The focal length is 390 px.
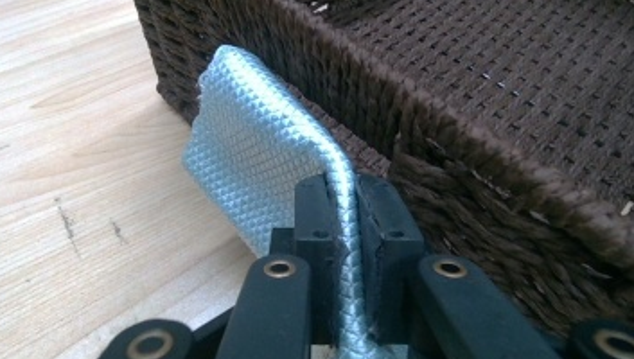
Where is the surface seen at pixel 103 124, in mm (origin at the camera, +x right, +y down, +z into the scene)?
(-135, -34, 239)

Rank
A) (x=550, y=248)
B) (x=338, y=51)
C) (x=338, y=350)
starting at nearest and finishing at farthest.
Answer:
(x=338, y=350) < (x=550, y=248) < (x=338, y=51)

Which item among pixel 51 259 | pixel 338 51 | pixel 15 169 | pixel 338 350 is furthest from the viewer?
pixel 15 169

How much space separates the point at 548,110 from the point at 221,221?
22.7 centimetres

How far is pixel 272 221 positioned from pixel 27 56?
257mm

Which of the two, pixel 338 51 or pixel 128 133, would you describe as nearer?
pixel 338 51

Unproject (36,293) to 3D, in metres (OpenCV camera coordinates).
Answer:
(-0.132, 0.054, 0.176)

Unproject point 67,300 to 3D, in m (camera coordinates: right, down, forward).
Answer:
(-0.117, 0.057, 0.175)

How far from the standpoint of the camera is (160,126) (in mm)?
242

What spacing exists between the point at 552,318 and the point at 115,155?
0.225 m

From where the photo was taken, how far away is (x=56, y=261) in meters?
0.185

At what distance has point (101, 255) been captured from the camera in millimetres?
189

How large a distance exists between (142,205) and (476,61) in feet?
0.821

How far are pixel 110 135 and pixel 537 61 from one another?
306 mm

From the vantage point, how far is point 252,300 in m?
0.063

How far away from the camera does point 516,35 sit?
317 mm

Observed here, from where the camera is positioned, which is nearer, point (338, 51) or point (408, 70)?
point (338, 51)

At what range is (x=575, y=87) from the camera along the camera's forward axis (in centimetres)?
28.5

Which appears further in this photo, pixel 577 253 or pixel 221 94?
pixel 221 94

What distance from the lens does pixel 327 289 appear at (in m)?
0.078

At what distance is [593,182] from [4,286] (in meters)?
0.321

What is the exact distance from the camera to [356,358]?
0.264 ft

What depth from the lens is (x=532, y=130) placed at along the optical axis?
25.7cm
